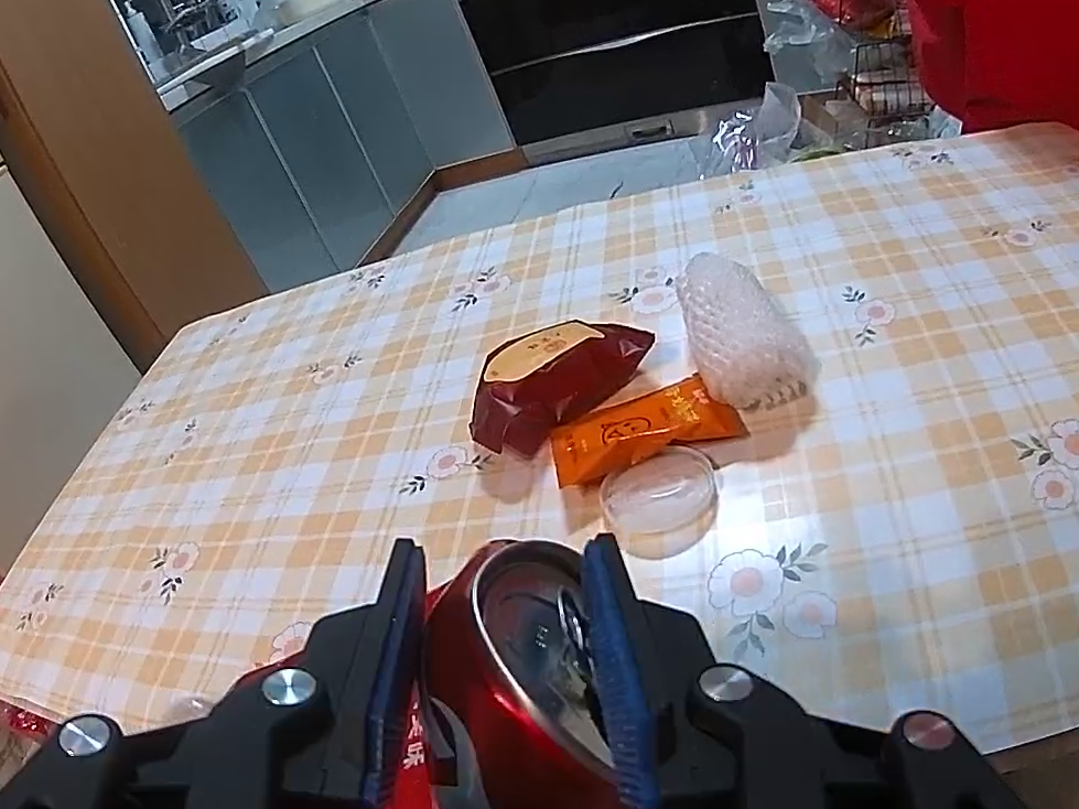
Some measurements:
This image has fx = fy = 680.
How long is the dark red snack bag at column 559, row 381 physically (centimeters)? roughly 12.7 cm
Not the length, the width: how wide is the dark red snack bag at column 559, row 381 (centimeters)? roughly 7.0 cm
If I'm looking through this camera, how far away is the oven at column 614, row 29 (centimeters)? roughly 189.4 cm
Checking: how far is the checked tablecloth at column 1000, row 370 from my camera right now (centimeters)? roughly 34.5 cm
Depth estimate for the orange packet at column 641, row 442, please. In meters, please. roughly 0.391 m
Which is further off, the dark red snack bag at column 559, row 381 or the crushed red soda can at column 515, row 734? the dark red snack bag
